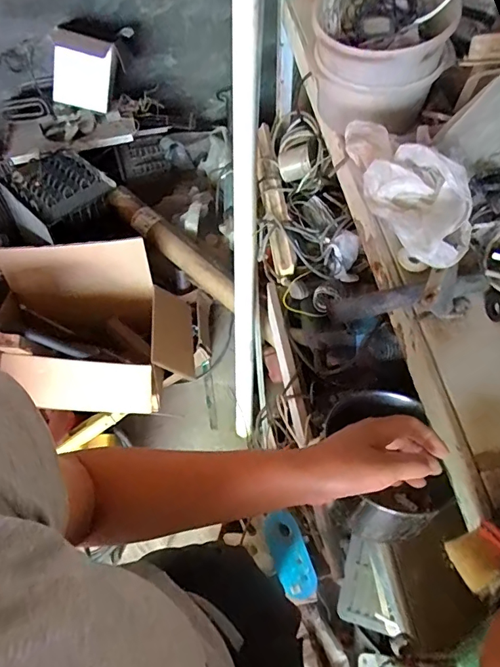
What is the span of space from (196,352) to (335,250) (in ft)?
2.102

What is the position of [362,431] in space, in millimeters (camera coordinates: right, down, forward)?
(99, 87, 405)

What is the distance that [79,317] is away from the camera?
134.6 cm

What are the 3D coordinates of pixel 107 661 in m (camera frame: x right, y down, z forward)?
(-0.062, 0.142, 0.196)

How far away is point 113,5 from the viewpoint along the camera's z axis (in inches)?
55.79

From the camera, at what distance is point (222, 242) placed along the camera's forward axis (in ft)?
4.563

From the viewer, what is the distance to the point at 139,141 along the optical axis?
152.8cm

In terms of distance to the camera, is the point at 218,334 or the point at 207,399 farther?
the point at 218,334

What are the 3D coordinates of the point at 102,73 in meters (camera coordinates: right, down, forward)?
(-0.461, -0.811, 1.382)

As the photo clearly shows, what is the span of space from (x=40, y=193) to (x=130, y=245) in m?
0.293

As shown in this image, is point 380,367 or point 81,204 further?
point 81,204

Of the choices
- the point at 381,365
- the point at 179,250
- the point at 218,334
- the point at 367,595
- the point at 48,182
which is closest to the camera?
the point at 381,365

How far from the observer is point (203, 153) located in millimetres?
1725

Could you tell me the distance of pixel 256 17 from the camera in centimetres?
80.9

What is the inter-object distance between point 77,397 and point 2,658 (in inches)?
42.35

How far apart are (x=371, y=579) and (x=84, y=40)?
1621mm

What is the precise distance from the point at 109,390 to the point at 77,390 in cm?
8.3

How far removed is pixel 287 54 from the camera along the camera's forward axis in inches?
38.45

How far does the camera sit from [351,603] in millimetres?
1074

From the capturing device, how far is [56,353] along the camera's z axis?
1.101m

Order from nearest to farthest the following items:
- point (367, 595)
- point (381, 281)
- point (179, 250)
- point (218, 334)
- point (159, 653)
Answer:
point (159, 653), point (381, 281), point (367, 595), point (179, 250), point (218, 334)

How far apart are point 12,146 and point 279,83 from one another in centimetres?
98.6
